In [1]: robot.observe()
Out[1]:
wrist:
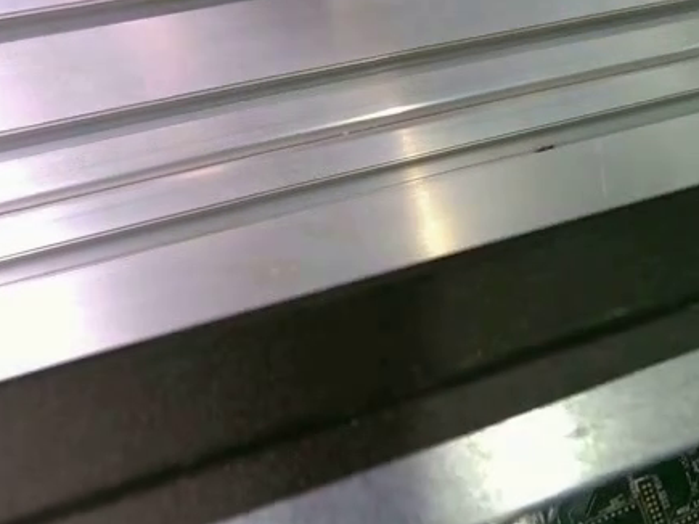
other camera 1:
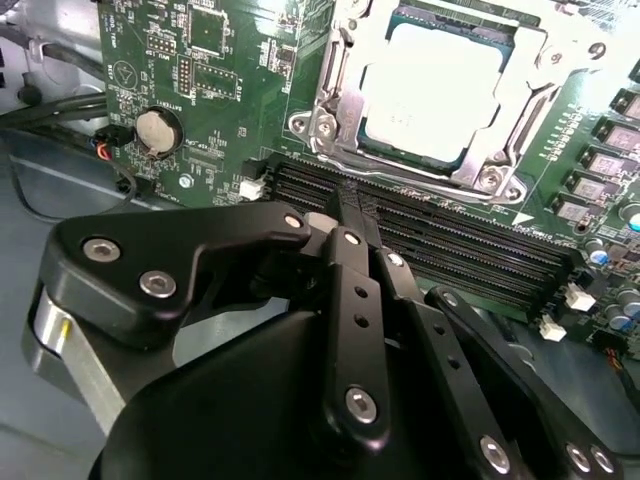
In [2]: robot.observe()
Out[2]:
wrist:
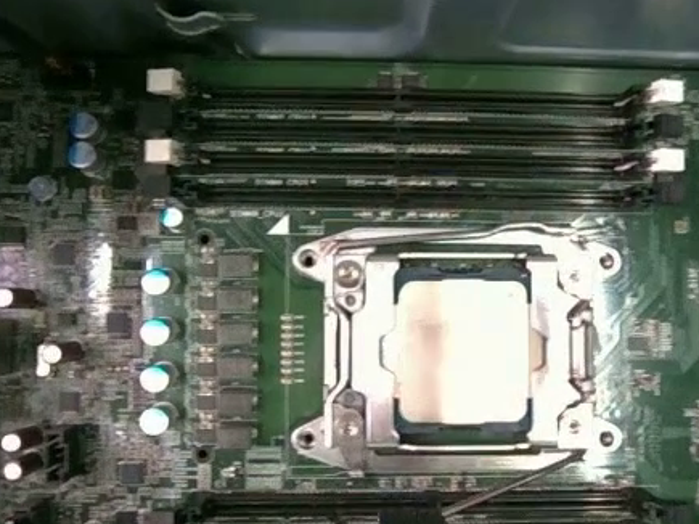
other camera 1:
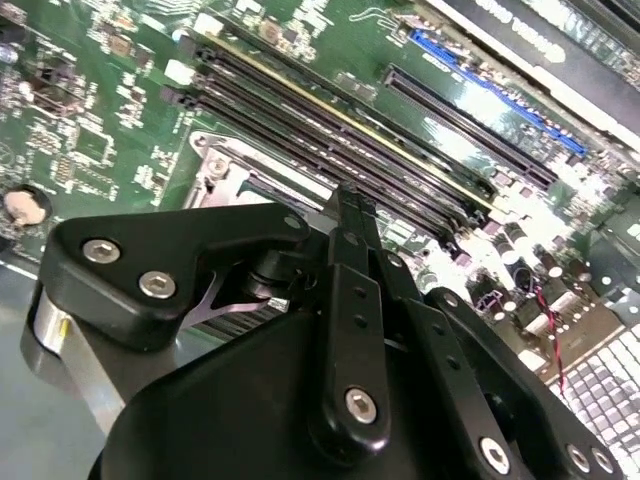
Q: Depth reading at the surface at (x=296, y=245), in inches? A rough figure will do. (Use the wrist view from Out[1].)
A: 9 inches.
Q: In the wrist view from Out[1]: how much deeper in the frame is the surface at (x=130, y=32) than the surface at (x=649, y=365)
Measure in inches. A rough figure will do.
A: 7 inches.
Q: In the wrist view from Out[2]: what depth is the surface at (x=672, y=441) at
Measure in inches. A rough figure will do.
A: 8 inches.
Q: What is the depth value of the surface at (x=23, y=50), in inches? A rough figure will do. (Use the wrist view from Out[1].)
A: 9 inches.
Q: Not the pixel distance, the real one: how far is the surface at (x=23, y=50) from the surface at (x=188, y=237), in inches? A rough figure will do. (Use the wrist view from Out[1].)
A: 3 inches.
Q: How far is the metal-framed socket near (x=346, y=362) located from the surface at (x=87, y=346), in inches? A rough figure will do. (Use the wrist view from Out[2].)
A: 3 inches.
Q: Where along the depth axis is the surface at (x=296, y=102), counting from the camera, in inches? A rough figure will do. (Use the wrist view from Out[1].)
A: 9 inches.
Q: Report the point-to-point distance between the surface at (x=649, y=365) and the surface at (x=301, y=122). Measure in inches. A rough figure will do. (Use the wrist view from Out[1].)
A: 8 inches.
